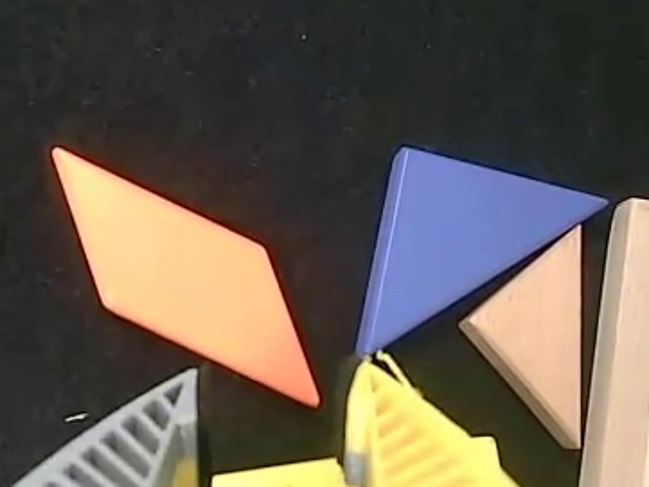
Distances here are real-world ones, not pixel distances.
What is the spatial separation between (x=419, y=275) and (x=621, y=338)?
44mm

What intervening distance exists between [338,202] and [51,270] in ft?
0.21

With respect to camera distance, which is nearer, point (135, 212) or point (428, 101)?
point (135, 212)

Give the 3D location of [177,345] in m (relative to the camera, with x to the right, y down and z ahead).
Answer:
(-0.030, 0.021, 0.167)

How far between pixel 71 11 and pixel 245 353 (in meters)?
0.09

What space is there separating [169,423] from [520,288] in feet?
0.30

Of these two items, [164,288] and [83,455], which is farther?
[164,288]

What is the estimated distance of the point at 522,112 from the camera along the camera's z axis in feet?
0.64

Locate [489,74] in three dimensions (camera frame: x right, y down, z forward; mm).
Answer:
(38, -39, 194)

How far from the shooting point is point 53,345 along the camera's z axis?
6.40 inches

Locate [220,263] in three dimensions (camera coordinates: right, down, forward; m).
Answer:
(-0.022, 0.004, 0.170)

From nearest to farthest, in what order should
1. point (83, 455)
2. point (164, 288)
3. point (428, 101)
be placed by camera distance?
point (83, 455) < point (164, 288) < point (428, 101)

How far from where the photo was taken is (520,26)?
7.81 inches

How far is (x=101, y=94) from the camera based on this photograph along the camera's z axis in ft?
0.58

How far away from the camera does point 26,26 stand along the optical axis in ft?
0.58

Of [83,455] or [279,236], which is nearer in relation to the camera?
[83,455]

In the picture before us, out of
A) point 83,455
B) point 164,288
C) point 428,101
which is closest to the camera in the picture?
point 83,455

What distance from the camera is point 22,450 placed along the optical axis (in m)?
0.16

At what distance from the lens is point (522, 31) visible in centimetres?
19.8

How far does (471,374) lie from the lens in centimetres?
17.7

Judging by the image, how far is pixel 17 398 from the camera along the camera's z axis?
15.9 cm

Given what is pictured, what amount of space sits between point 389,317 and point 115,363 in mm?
57
